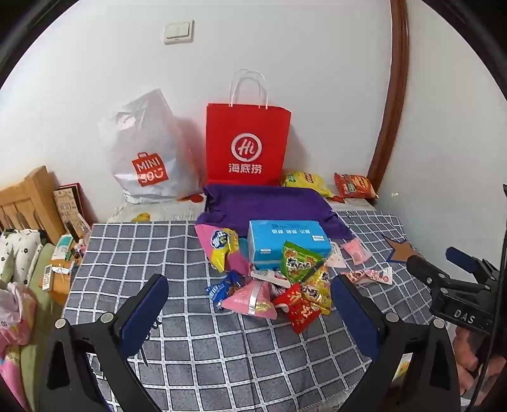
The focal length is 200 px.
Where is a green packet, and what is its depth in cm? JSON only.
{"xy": [298, 260], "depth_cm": 31.4}
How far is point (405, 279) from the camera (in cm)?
30.1
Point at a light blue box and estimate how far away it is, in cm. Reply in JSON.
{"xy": [268, 236], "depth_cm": 37.3}
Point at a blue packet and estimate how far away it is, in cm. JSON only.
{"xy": [219, 292], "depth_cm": 29.7}
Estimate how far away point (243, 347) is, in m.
0.243
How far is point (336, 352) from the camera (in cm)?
22.1
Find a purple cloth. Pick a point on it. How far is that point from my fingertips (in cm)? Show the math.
Where the fingertips would meet: pixel (249, 271), depth ≈ 13.1 cm
Purple cloth: pixel (231, 206), depth ≈ 58.6 cm
Forward = object depth − fingertip depth = 58.6 − 13.1 = 45.5 cm
Right of the fingertips ≈ -5.5 cm
Down from the fingertips ≈ -7.6 cm
Total distance = √(forward² + right² + down²) = √(45.5² + (-5.5)² + (-7.6)²) = 46.5 cm
